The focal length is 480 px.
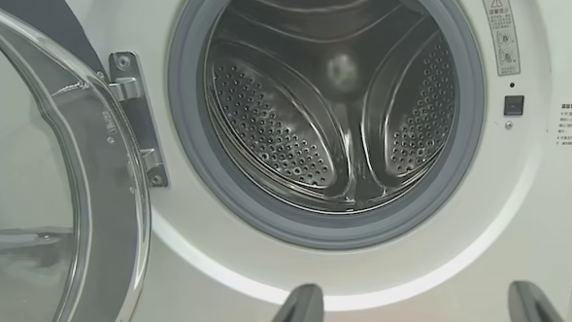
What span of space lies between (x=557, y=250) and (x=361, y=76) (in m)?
0.320

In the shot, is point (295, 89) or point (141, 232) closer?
point (141, 232)

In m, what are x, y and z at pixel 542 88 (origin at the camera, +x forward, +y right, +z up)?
(0.481, 0.271, 0.083)

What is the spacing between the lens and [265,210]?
581mm

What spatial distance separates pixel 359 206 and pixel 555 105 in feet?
0.817

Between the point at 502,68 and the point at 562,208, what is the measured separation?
18.0 centimetres

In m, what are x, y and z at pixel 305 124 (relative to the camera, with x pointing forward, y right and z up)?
(0.604, 0.026, 0.044)

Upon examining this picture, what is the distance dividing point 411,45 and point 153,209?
1.141ft

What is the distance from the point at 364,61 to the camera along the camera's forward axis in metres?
0.570

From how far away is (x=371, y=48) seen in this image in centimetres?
56.5

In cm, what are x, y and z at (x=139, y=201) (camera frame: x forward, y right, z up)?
(41.0, -11.2, -3.4)

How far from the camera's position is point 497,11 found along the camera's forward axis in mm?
476

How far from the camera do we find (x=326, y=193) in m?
0.566

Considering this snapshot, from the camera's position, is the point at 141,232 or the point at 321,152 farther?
the point at 321,152

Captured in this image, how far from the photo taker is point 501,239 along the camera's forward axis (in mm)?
538

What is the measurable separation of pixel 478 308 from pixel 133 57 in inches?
19.43

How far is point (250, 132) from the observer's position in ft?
2.014

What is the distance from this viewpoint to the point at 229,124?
0.606 m

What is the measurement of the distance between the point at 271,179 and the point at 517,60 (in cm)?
30.6

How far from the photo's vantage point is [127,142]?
404mm
